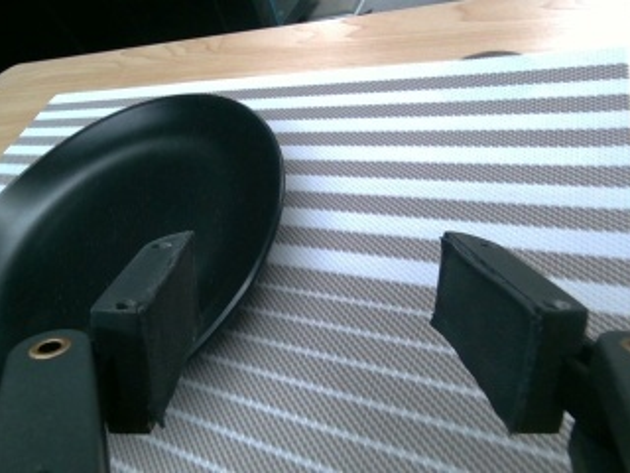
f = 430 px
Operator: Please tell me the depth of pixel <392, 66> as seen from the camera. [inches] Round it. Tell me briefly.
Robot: Pixel <392, 66> appears at a camera distance of 11 inches.
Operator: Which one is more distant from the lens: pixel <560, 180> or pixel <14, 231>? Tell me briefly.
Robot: For pixel <560, 180> versus pixel <14, 231>, the deeper object is pixel <14, 231>.
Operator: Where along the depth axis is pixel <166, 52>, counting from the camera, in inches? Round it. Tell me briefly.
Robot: In this image, the depth of pixel <166, 52> is roughly 15 inches.
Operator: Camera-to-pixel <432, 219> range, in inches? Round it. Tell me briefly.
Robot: The camera sees pixel <432, 219> at a depth of 8 inches.
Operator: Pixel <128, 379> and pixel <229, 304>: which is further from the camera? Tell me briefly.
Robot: Looking at pixel <128, 379> and pixel <229, 304>, the one further back is pixel <229, 304>.
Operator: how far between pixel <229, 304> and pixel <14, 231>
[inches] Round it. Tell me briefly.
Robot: Pixel <229, 304> and pixel <14, 231> are 7 inches apart.
